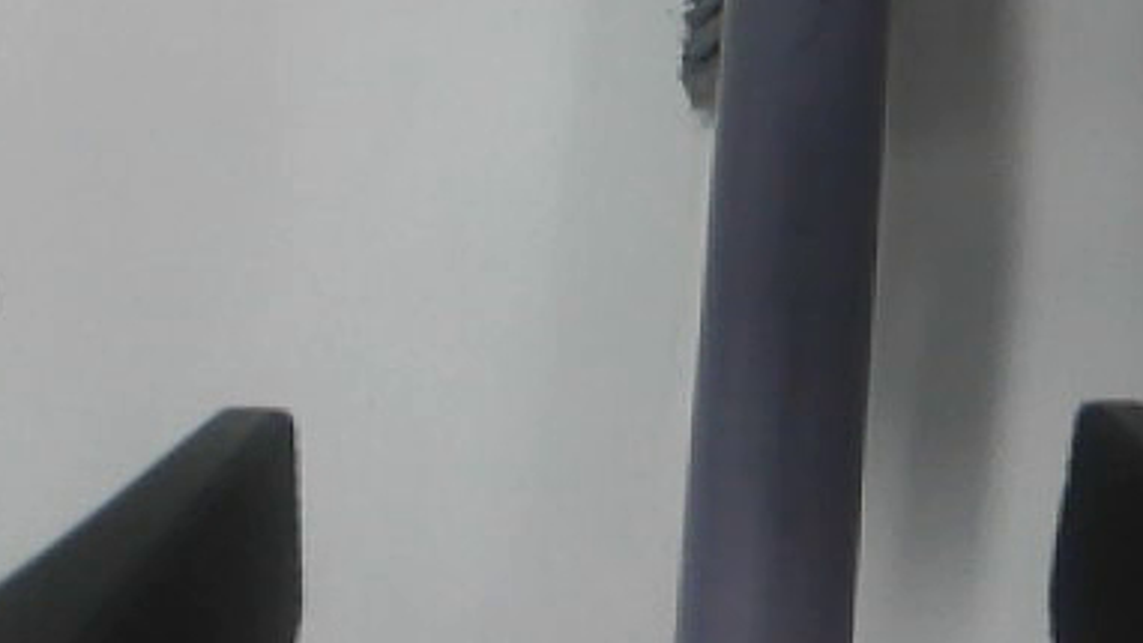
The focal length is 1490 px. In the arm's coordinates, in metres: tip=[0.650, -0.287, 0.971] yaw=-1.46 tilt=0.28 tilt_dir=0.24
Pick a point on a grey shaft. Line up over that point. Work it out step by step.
Grey shaft: at (773, 521)
Going straight down, the gripper lands at: (689, 172)
Offset right in the picture ≈ 0.012 m
Offset up in the picture ≈ -0.034 m
Picture right, in the arm's axes = (cos(yaw), sin(yaw)) = (cos(-1.46), sin(-1.46)) = (0.111, -0.994)
Picture up, in the arm's axes = (-sin(yaw), cos(yaw)) = (0.994, 0.111)
Move = offset right * picture right + offset up * picture up = 0.012 * (0.111, -0.994) + (-0.034) * (0.994, 0.111) = (-0.032, -0.016) m
New position = tip + move = (0.650, -0.287) + (-0.032, -0.016) = (0.618, -0.303) m
Length of the move = sqrt((-0.032)^2 + (-0.016)^2) = 0.036 m
Already lined up (within 0.02 m)? 0.036 >= 0.02, so no
